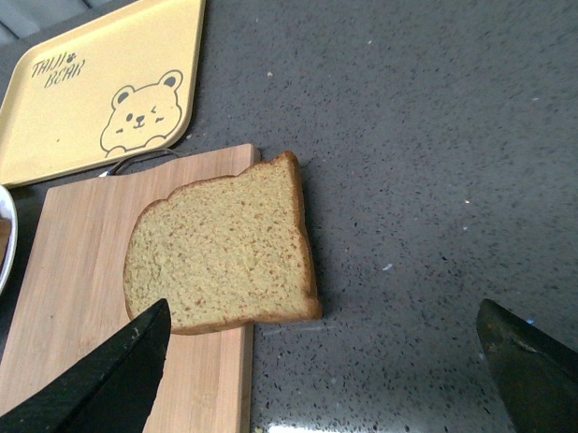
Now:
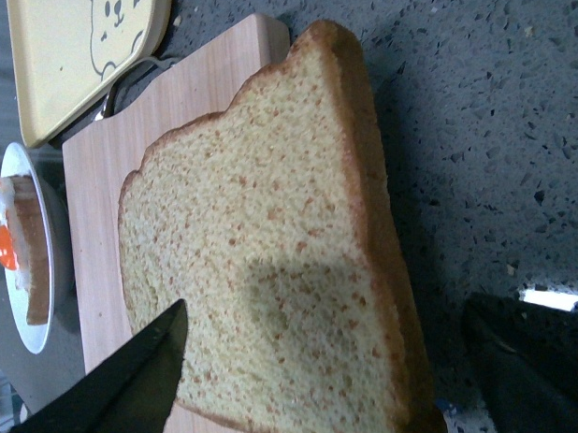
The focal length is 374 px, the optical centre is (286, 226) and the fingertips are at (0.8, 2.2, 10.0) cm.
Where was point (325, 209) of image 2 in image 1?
[282, 213]
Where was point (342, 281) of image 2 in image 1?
[287, 239]
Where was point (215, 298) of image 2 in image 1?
[214, 258]
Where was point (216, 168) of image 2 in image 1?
[228, 197]
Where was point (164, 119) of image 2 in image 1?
[176, 180]
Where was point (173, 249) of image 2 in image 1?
[186, 237]
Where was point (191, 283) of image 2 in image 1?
[196, 253]
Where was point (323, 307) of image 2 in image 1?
[277, 251]
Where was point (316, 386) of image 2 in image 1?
[269, 287]
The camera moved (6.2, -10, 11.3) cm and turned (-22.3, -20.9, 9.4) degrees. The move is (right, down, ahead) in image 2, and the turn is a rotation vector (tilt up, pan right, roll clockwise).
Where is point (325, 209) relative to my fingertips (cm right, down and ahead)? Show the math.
Match in image 1: (282, 213)
Lens distortion: small
Without the rotation = (282, 213) rotated by (22.3, 20.9, -9.4) degrees = (416, 38)
Parallax in y = 38 - 209 = -171 px
Pixels from centre = 38 - 226 = -188 px
Depth = (focal length * move down - pixels from centre * move ahead) / parallax = (374 * (-10) - (-188) * 11.3) / (-171) = (-3740 - (-2124.4)) / (-171) = -1615.6 / (-171) = 9.4 cm
Right of the camera = (x - centre x) * depth / focal length = (325 - 286) * 9.4 / 374 = 1.0 cm
Down from the camera = (y - centre y) * depth / focal length = (209 - 226) * 9.4 / 374 = -0.4 cm
Offset = (right, down, depth) - fingertips = (1.0, -0.4, 9.4) - (0.8, 2.2, 10.0) = (0.2, -2.6, -0.6) cm
If I closed now, would that point be between the fingertips? no
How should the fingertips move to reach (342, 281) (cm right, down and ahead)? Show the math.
Match in image 1: (287, 239)
Lens distortion: small
Without the rotation = (287, 239) rotated by (22.3, 20.9, -9.4) degrees = (425, 69)
Parallax in y = 69 - 281 = -212 px
Pixels from centre = 69 - 226 = -157 px
Depth = (focal length * move down - pixels from centre * move ahead) / parallax = (374 * (-10) - (-157) * 11.3) / (-212) = (-3740 - (-1774.1)) / (-212) = -1965.9 / (-212) = 9.3 cm
Right of the camera = (x - centre x) * depth / focal length = (342 - 286) * 9.3 / 374 = 1.4 cm
Down from the camera = (y - centre y) * depth / focal length = (281 - 226) * 9.3 / 374 = 1.4 cm
Offset = (right, down, depth) - fingertips = (1.4, 1.4, 9.3) - (0.8, 2.2, 10.0) = (0.6, -0.8, -0.7) cm
If I closed now, would that point be between the fingertips? maybe
